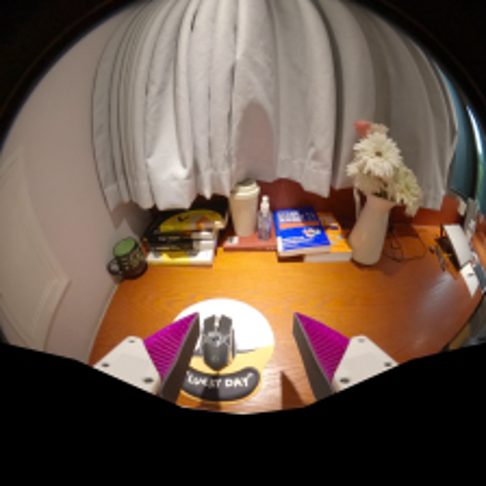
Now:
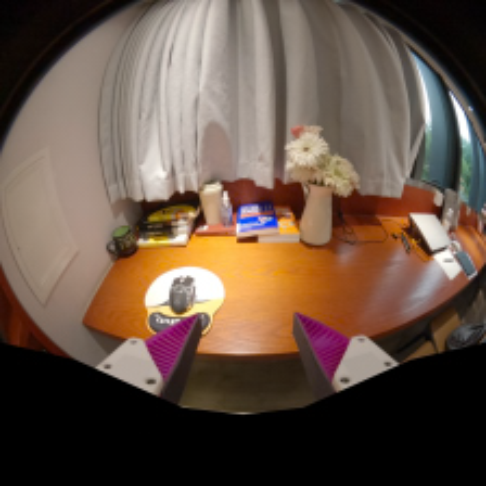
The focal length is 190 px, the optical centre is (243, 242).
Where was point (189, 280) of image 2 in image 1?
[227, 324]
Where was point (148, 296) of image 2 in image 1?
hidden
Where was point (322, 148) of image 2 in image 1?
[397, 156]
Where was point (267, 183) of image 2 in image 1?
[323, 189]
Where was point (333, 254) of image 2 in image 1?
[384, 276]
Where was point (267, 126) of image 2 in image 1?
[328, 116]
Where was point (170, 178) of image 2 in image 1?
[192, 178]
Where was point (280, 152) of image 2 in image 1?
[336, 152]
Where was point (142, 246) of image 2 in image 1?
[152, 263]
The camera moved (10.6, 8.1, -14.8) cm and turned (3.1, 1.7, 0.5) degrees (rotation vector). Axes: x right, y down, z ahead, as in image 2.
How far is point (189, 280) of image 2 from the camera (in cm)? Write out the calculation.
Match in image 1: (227, 324)
Lens distortion: too large to triangulate
Depth ≈ 50.2 cm
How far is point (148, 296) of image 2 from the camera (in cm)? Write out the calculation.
Match in image 1: hidden, so can't triangulate
Depth ≈ 48.5 cm
